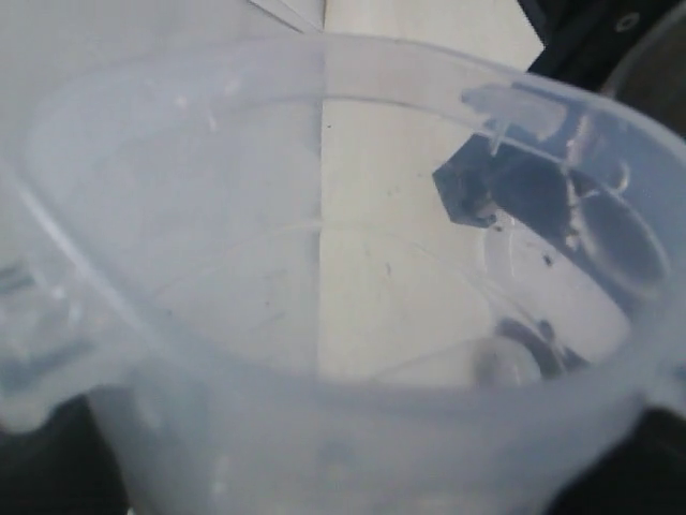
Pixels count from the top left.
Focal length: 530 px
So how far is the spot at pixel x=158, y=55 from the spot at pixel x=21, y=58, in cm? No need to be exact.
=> 13 centimetres
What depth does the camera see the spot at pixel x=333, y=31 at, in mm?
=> 678 millimetres
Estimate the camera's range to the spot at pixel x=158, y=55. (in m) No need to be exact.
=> 0.58 metres
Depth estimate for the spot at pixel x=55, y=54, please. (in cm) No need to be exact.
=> 51 centimetres
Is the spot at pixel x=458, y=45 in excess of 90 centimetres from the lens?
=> no
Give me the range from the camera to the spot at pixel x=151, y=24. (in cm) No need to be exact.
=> 60 centimetres
